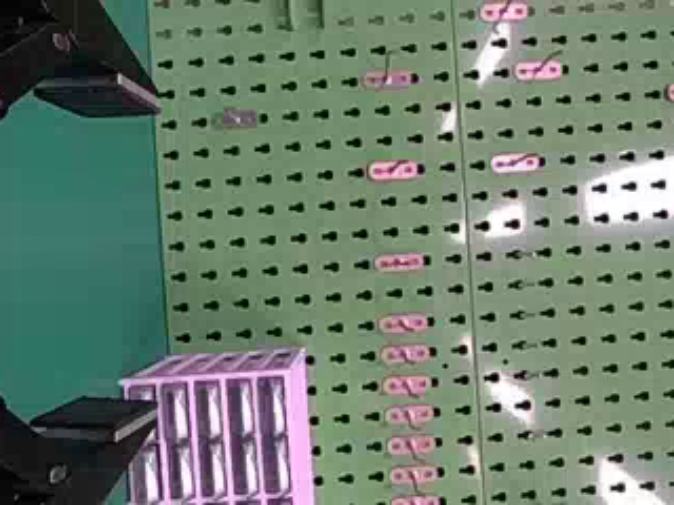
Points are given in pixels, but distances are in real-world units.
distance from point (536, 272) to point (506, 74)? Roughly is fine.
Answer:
34 cm.
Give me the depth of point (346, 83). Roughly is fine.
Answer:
77 cm.
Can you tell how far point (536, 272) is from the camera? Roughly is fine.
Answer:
72 cm.
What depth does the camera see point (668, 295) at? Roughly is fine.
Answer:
71 cm.
